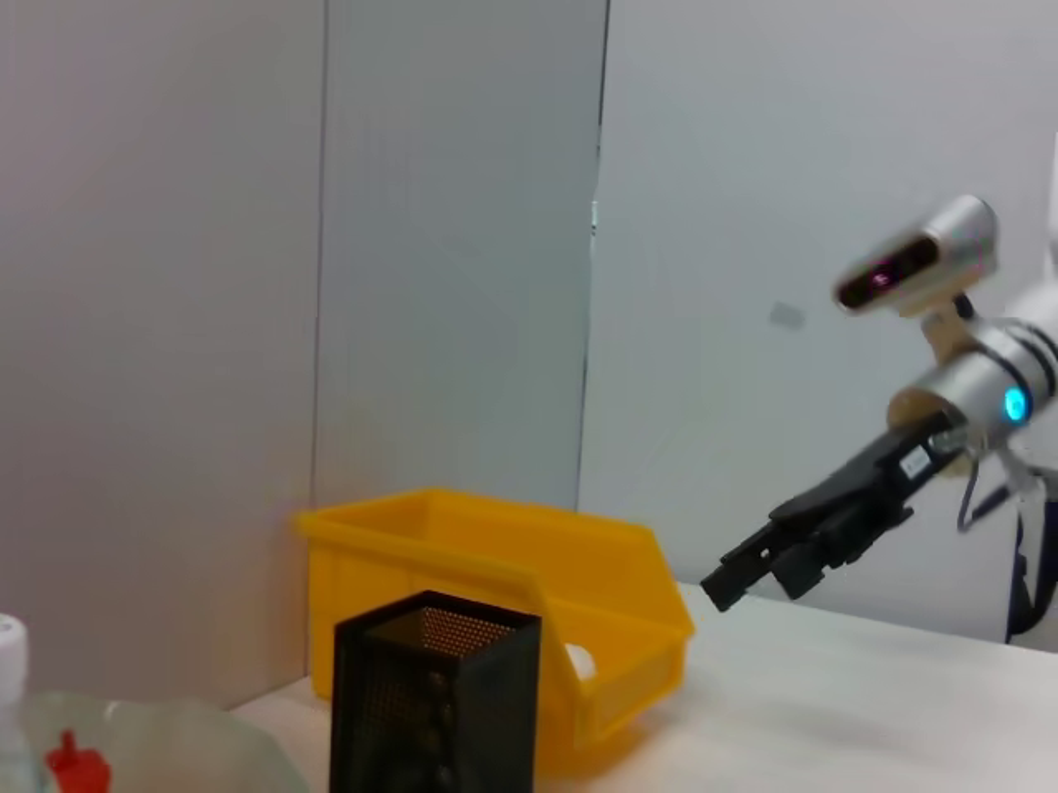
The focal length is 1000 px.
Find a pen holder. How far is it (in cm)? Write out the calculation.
Pixel: (435, 669)
Endpoints: (335, 690), (536, 698)
Size in pixels = √((536 − 335)² + (698 − 690)²) = 201 px
Real size ≈ 9.6 cm
Distance = focal length × real size ÷ size in pixels = 1000 × 9.6 ÷ 201 = 47.8 cm
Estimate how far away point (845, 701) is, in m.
0.696
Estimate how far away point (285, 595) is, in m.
0.660
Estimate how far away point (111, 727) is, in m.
0.490
